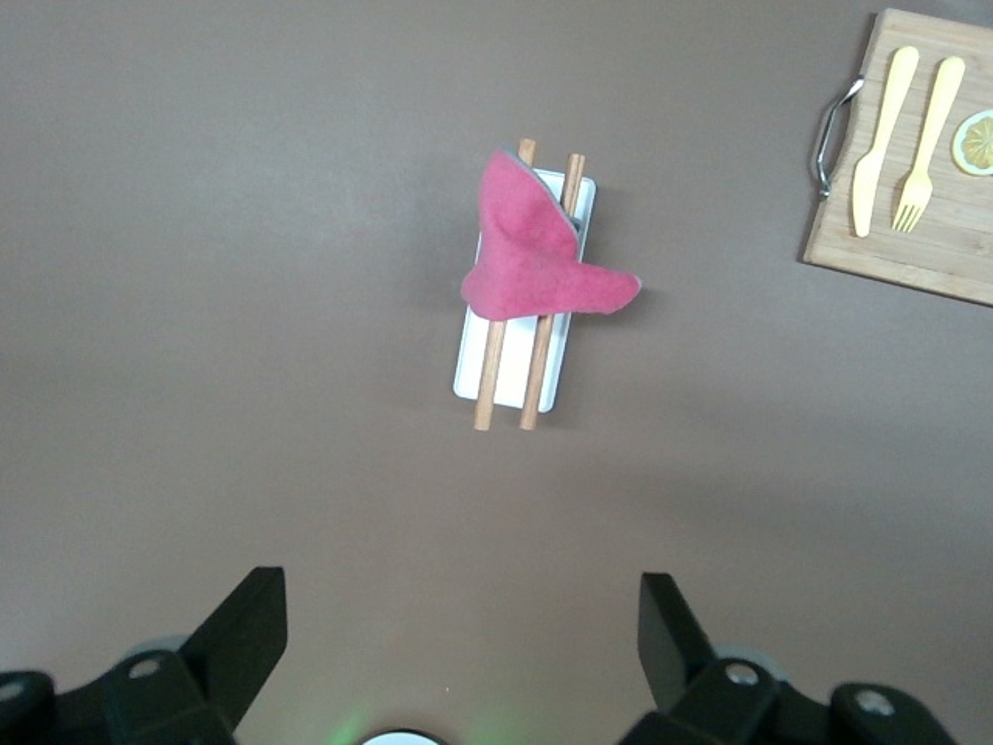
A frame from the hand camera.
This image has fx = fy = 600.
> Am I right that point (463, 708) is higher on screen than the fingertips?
No.
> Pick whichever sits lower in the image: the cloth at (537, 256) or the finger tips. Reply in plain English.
In the image, the finger tips appear lower than the cloth at (537, 256).
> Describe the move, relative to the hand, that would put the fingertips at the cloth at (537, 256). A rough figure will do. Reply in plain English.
The move is 2 inches right, 5 inches up and 13 inches forward.
